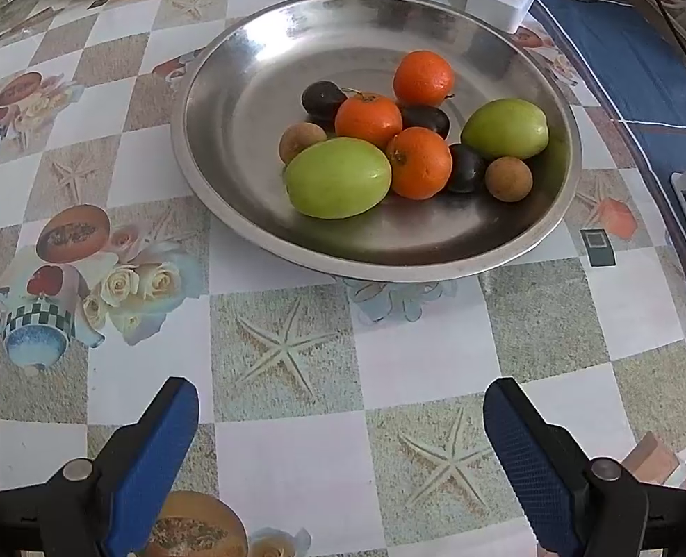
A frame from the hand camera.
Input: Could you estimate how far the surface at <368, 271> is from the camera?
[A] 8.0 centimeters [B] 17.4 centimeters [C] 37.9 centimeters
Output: [B] 17.4 centimeters
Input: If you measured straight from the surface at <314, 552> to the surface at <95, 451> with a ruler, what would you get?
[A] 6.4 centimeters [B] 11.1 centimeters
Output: [B] 11.1 centimeters
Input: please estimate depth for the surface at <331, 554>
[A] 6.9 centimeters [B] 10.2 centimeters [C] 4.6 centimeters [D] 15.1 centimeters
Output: [D] 15.1 centimeters
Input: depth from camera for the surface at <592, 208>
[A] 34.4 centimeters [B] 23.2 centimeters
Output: [B] 23.2 centimeters
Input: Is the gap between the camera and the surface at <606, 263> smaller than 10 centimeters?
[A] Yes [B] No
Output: [B] No
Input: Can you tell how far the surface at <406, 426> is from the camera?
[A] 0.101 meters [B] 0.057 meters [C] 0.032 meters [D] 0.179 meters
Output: [D] 0.179 meters
